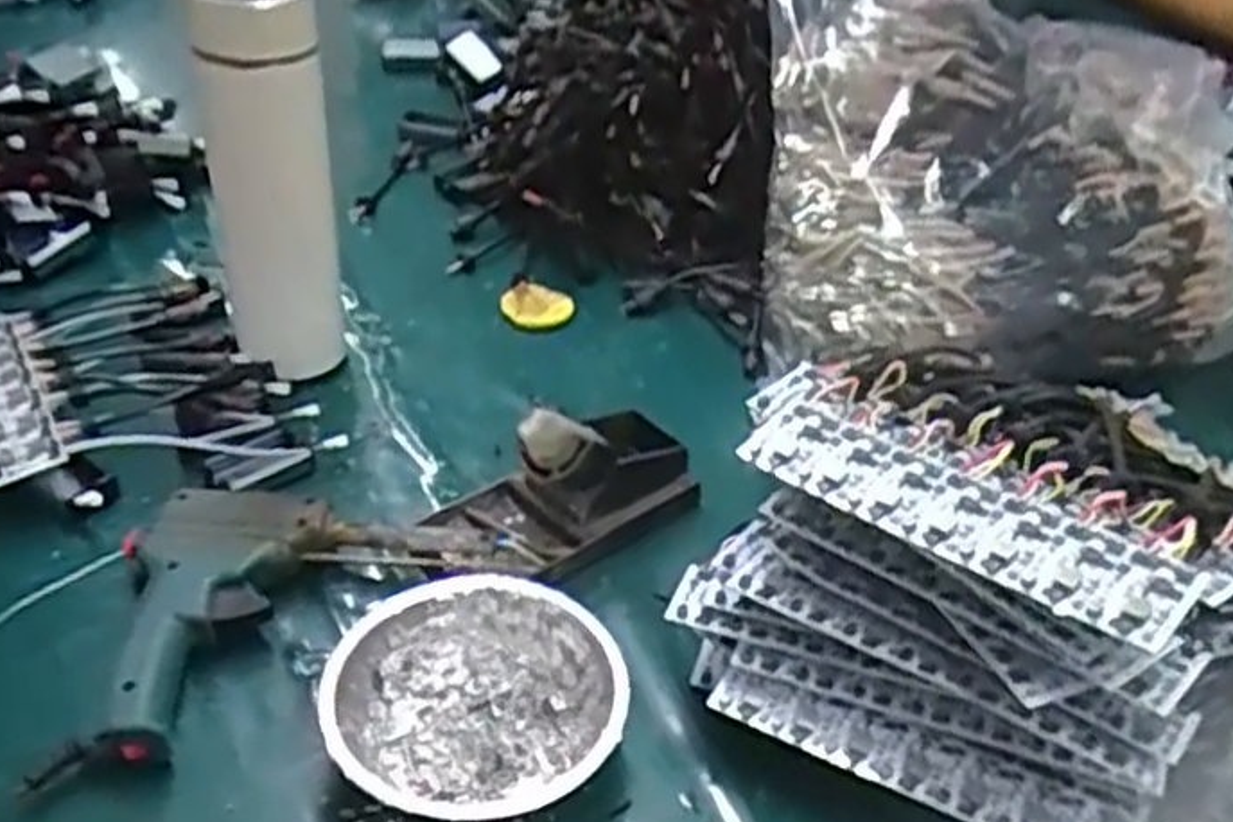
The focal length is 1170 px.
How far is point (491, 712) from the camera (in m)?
0.497
